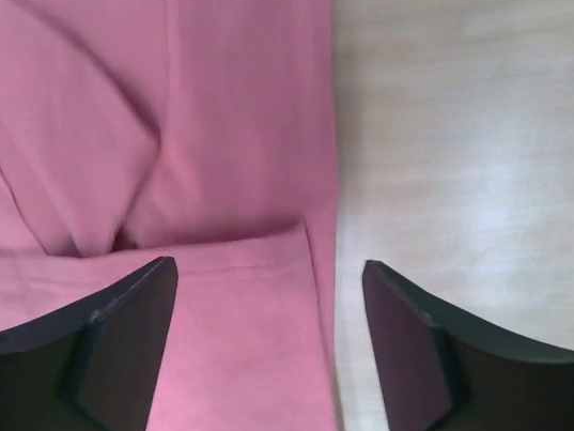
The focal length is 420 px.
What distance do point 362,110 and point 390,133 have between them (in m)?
0.02

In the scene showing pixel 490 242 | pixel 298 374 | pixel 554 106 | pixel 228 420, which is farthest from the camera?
pixel 228 420

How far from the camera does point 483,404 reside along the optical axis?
0.06 meters

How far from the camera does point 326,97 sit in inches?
7.33

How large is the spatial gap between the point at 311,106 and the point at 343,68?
0.82 inches

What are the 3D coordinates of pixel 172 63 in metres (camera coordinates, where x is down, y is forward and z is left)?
(-0.071, 0.193, 0.053)

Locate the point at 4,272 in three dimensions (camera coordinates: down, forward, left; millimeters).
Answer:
(35, 253, 176)

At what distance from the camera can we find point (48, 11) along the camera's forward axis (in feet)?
0.64

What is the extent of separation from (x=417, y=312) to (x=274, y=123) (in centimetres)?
12.5

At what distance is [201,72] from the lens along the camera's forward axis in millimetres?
192

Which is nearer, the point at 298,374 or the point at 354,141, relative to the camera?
the point at 354,141

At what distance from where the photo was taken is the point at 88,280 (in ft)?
0.79

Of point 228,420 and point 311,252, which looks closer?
point 311,252

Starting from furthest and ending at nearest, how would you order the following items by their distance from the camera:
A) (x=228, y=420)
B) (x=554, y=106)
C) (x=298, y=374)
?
1. (x=228, y=420)
2. (x=298, y=374)
3. (x=554, y=106)

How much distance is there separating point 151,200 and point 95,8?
0.10 meters

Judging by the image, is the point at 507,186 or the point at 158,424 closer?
the point at 507,186

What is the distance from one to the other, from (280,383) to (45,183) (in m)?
0.18

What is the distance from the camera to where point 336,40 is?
17.9cm

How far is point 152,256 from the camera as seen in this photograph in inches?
8.86

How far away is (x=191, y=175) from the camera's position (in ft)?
0.69

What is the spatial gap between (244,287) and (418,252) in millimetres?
92

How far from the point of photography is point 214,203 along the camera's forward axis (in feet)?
0.70

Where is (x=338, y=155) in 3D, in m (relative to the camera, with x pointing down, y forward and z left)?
(-0.028, 0.195, -0.024)
